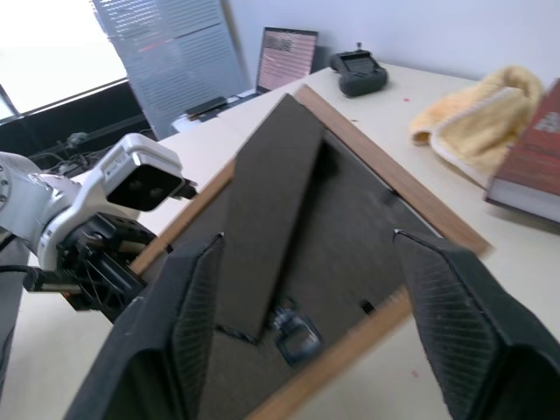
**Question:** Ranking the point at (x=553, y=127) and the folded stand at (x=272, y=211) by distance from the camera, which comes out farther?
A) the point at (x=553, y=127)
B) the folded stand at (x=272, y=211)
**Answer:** A

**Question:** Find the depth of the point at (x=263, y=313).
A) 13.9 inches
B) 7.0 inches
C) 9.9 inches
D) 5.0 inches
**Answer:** B

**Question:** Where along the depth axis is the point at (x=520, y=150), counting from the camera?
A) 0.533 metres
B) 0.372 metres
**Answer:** B

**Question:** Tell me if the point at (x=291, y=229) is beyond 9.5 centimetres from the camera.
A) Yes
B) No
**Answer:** A

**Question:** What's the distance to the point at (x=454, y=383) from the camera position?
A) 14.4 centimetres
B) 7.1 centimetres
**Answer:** B

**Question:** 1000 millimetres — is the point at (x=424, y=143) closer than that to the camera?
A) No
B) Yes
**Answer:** B

